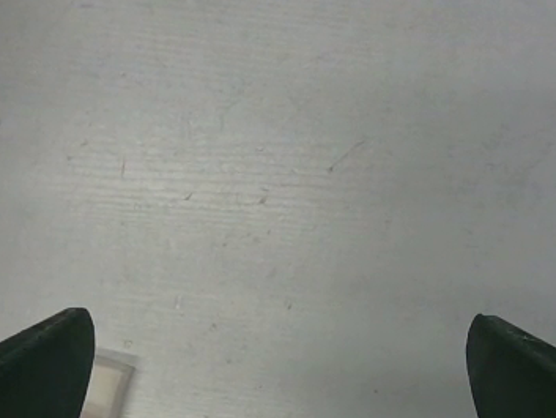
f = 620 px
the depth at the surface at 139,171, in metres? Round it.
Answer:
0.31 m
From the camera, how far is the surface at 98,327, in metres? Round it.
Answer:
0.30 m
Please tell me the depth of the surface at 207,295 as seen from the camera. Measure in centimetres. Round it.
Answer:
30 cm
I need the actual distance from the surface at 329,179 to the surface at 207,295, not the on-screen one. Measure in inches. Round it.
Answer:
3 in
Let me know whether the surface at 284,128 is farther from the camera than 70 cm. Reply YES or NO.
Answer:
NO
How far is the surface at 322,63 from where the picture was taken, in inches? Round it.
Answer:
12 in
